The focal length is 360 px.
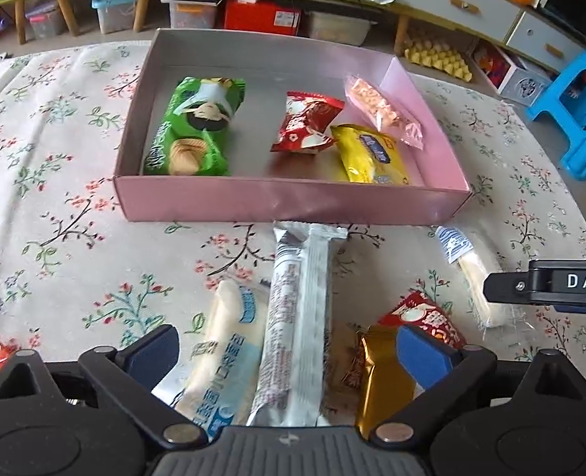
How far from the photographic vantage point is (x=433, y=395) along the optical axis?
71mm

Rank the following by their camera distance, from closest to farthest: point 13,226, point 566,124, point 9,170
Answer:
point 13,226, point 9,170, point 566,124

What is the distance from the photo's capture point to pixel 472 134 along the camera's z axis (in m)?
0.377

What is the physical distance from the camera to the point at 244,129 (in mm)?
294

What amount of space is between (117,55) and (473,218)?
393mm

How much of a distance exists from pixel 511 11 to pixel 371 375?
1316 millimetres

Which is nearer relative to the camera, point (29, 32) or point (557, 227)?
point (557, 227)

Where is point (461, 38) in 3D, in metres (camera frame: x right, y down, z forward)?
(0.717, -0.850, 1.239)

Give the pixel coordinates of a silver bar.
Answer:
[298,302]

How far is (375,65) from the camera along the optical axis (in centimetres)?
35.2

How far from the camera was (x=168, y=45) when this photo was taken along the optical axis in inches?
11.66

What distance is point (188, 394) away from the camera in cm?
14.7

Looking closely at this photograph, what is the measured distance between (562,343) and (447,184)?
0.180 metres

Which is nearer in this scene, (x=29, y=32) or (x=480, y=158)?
(x=480, y=158)

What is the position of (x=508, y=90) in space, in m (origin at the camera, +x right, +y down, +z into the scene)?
(0.844, -0.579, 1.147)

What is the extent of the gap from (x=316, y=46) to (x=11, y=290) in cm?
34.1

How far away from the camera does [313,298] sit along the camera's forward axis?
0.186 meters

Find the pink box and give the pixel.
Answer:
[291,203]

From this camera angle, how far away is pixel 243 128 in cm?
29.3
